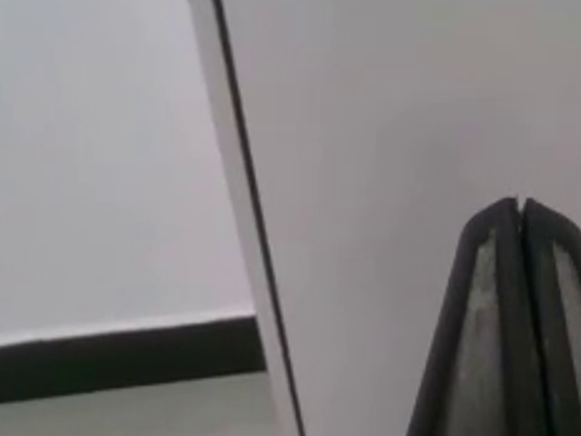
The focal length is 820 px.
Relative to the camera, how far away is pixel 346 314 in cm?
40.4

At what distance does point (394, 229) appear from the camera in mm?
376

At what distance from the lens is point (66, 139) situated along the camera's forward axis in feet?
2.160

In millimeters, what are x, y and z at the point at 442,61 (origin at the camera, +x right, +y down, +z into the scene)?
(61, -62, 328)

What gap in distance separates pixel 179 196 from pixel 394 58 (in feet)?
1.276

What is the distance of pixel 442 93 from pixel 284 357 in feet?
0.518

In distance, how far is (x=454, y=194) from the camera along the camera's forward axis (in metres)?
0.367

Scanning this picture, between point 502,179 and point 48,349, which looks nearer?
point 502,179

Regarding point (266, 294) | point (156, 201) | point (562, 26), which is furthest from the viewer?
point (156, 201)

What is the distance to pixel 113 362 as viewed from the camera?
2.552 feet

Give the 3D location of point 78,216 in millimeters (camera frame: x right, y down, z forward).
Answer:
(-162, 0, 699)

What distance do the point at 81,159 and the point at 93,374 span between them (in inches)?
8.70

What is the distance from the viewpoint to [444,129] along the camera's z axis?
13.66 inches

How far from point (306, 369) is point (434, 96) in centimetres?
16.2

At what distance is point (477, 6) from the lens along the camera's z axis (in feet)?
1.033

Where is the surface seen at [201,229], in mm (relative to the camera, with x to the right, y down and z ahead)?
(-69, 10, 710)

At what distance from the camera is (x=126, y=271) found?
0.733 m

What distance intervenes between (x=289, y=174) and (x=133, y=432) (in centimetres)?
48.0

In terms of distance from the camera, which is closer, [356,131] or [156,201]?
[356,131]

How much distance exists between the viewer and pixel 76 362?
777 mm

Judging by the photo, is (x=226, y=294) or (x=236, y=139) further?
(x=226, y=294)

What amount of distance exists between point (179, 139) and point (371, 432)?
0.296 meters

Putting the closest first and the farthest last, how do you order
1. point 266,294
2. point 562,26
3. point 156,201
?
1. point 562,26
2. point 266,294
3. point 156,201
